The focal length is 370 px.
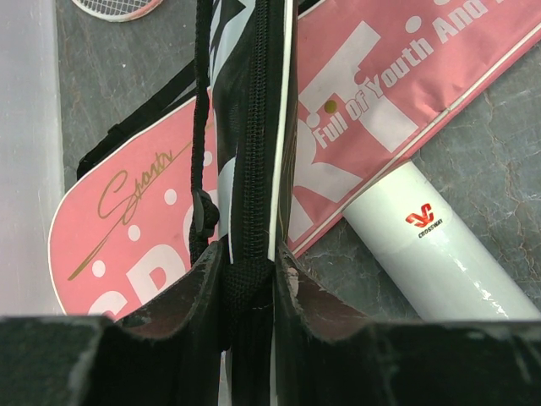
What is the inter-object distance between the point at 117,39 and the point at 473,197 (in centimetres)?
42.9

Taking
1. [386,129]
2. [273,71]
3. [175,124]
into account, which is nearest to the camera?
[273,71]

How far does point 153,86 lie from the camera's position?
1.379ft

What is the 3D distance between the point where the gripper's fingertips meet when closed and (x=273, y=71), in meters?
0.070

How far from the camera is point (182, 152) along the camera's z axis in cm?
39.1

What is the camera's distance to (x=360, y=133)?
0.995ft

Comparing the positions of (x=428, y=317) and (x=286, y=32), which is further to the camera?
(x=428, y=317)

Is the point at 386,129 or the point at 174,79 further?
the point at 174,79

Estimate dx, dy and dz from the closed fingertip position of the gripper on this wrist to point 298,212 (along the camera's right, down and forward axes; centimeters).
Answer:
(3.5, -1.0, 18.8)

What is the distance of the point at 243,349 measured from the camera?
0.113m

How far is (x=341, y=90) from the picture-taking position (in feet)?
1.033

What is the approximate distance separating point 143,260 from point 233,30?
311 millimetres

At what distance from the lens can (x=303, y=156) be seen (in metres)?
0.336

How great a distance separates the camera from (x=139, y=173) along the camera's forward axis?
41.4 cm

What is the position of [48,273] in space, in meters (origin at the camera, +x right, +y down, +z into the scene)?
(-0.311, 0.099, 0.493)

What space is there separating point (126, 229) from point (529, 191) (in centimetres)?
39.2

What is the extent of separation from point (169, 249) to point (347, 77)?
25.3 cm

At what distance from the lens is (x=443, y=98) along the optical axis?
26.9cm

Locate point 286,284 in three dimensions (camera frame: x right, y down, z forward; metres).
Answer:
(0.004, 0.022, 0.098)

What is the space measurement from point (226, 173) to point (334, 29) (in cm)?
23.2

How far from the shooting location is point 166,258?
1.309ft

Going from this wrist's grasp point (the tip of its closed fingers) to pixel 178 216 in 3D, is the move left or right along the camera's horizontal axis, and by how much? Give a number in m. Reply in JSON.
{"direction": "left", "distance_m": 0.092}

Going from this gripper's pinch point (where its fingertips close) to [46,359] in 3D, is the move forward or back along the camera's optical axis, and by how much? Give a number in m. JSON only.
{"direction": "back", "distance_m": 0.118}

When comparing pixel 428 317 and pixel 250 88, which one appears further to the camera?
pixel 428 317

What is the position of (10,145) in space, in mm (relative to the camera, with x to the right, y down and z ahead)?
(-339, -74, 457)

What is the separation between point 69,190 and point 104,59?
0.173 meters

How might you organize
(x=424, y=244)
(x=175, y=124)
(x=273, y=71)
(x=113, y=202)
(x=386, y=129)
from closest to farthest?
(x=273, y=71), (x=424, y=244), (x=386, y=129), (x=175, y=124), (x=113, y=202)
